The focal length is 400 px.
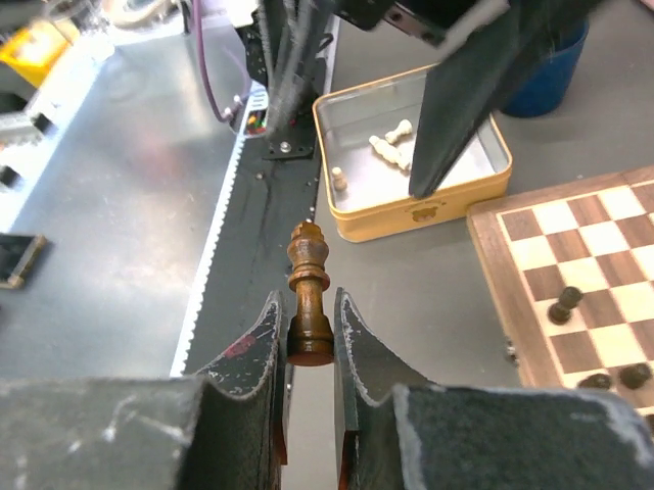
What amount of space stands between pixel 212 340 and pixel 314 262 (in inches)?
11.94

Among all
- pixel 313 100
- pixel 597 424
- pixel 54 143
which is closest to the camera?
pixel 597 424

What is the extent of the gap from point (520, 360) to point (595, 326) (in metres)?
0.065

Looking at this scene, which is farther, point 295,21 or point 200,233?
point 200,233

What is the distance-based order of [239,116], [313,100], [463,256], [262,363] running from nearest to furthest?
[262,363] → [463,256] → [313,100] → [239,116]

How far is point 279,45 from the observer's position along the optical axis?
0.556 ft

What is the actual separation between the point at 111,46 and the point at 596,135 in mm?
871

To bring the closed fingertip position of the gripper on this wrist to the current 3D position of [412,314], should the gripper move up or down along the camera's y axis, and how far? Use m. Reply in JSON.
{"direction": "down", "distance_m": 0.043}

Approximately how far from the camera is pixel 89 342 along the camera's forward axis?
17.74 inches

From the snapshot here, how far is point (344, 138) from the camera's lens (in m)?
0.515

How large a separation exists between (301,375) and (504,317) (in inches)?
7.50

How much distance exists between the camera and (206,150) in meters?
0.572

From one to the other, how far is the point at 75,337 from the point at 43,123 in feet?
1.492

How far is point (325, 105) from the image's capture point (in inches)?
19.82

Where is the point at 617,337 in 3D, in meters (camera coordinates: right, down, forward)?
(0.226, 0.069, 0.308)

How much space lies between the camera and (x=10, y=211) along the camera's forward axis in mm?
608

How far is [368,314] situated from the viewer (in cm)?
39.3

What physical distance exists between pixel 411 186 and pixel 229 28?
696 mm

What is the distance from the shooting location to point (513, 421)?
0.033m

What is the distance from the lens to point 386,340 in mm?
377

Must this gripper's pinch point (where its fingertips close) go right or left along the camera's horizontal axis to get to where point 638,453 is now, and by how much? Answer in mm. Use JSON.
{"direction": "right", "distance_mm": 29}

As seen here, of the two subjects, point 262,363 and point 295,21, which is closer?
point 262,363

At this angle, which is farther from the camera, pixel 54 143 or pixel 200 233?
pixel 54 143

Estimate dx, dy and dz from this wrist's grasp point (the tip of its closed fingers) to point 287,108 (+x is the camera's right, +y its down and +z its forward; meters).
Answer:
(-0.011, -0.074, 0.004)

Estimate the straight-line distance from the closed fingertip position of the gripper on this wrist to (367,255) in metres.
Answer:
0.282

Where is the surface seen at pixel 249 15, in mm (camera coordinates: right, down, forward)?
(-82, -249, 424)

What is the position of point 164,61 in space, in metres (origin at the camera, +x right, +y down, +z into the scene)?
(-0.300, -0.344, 0.730)
